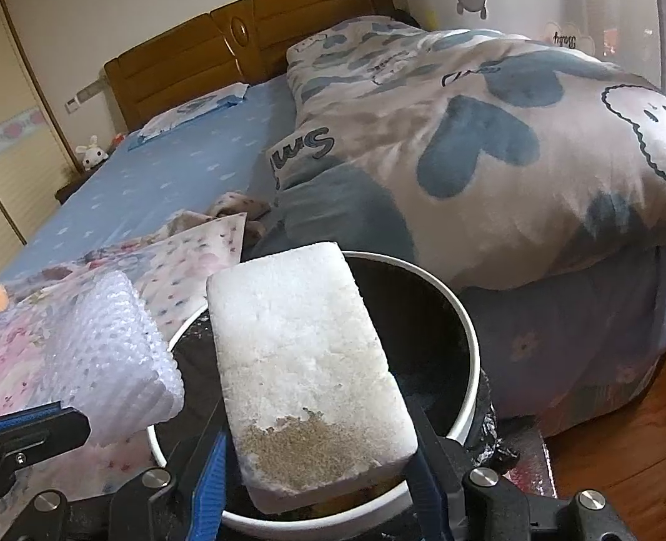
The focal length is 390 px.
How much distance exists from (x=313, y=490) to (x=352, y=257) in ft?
0.688

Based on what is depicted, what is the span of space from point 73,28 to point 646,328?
3.043 meters

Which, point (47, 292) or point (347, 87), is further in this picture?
point (347, 87)

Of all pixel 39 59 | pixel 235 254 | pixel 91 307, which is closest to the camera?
pixel 91 307

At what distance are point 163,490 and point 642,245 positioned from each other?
1.421ft

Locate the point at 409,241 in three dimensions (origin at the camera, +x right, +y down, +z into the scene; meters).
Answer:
(0.065, -0.025, 0.326)

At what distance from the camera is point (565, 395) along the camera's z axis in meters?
0.487

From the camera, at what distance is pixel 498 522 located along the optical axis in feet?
0.191

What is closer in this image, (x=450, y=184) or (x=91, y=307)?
(x=91, y=307)

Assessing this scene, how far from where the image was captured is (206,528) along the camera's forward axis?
0.068 m

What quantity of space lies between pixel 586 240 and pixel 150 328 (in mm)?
343

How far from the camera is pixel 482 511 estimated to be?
6.5 centimetres

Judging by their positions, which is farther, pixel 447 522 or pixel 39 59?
pixel 39 59

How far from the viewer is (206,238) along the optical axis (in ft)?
1.420

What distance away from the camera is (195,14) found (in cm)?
184.5

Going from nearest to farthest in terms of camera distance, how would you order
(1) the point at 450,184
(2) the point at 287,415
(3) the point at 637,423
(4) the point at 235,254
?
(2) the point at 287,415 → (1) the point at 450,184 → (4) the point at 235,254 → (3) the point at 637,423

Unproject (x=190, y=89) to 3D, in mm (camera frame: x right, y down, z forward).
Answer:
(-852, -1130, 2059)

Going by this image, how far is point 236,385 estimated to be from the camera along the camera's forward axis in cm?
10.1

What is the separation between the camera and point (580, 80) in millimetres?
361

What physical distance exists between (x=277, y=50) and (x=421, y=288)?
2.194m

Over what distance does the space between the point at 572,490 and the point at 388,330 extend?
2.162 feet

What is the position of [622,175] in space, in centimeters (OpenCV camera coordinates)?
(26.8, -9.4, 27.5)

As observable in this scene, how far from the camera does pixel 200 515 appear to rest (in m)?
0.066
